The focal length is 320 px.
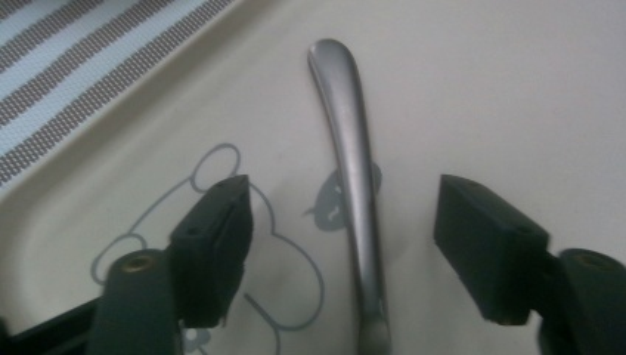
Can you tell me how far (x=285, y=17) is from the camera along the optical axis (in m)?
0.139

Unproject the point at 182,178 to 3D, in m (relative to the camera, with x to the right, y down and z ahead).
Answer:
(-0.050, 0.000, 0.122)

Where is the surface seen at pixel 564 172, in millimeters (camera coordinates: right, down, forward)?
(99, -2, 125)

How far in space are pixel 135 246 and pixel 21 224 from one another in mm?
40

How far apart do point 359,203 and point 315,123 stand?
37mm

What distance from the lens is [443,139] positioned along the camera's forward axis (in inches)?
5.02

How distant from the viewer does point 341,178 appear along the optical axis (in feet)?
0.398

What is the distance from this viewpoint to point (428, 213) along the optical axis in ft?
0.395

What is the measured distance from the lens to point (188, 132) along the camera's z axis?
0.416ft

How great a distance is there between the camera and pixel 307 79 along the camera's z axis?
0.436ft

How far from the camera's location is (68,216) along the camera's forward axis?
4.64 inches

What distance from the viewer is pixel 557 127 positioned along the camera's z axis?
13.0cm

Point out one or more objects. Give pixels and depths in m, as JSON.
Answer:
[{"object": "metal utensil", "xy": [347, 111], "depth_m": 0.126}, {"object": "beige tray", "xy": [516, 73], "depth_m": 0.135}]

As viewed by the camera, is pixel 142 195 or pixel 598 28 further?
pixel 598 28

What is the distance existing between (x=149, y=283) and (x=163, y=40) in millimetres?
121

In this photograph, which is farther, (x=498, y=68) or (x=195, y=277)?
(x=498, y=68)

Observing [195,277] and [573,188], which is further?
[573,188]

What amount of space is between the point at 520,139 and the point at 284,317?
114mm
